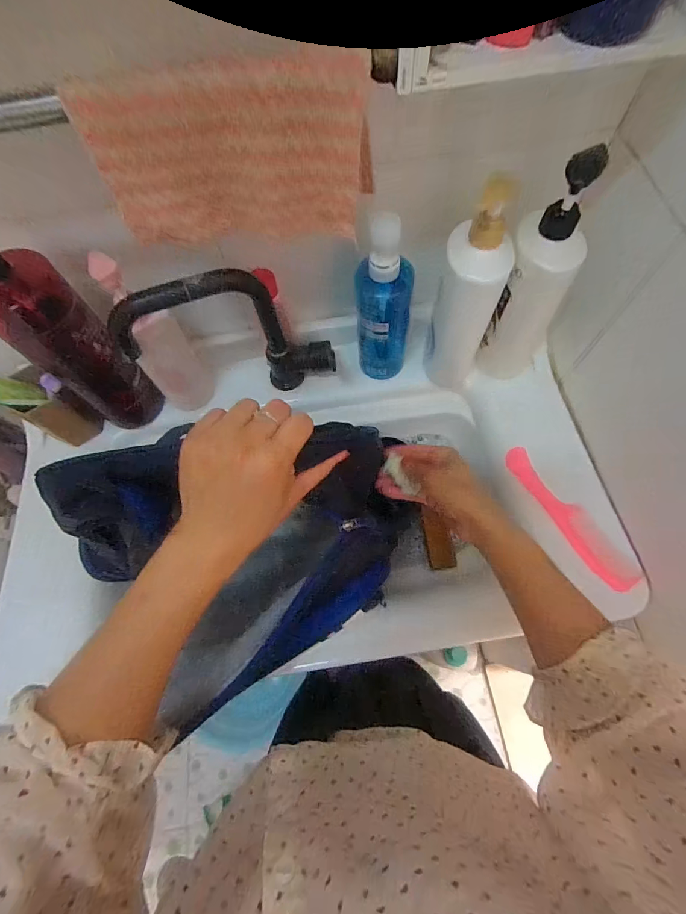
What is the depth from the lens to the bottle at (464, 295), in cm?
48.5
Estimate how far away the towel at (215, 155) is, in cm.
30.6
